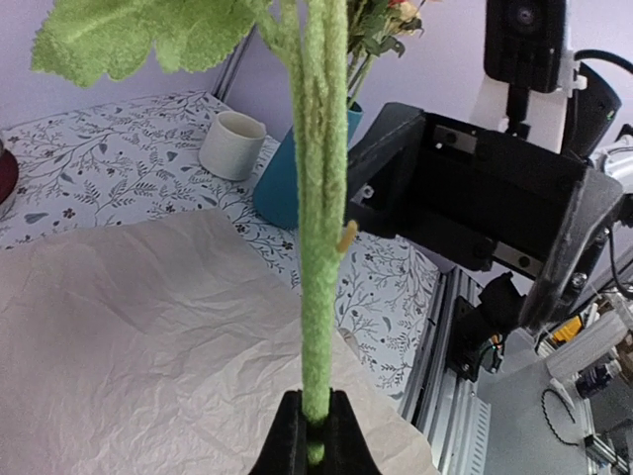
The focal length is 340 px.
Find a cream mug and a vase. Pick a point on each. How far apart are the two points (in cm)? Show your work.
Cream mug: at (229, 152), depth ≈ 51.6 cm
Vase: at (275, 193), depth ≈ 49.2 cm
Gap in the image plane ≈ 10.4 cm
Depth gap = 51.6 - 49.2 = 2.4 cm
Total distance = √(gap in the image plane² + depth gap²) = √(10.4² + 2.4²) = 10.7 cm
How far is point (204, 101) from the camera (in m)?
0.722
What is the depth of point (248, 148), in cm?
52.1
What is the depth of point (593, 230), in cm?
8.3
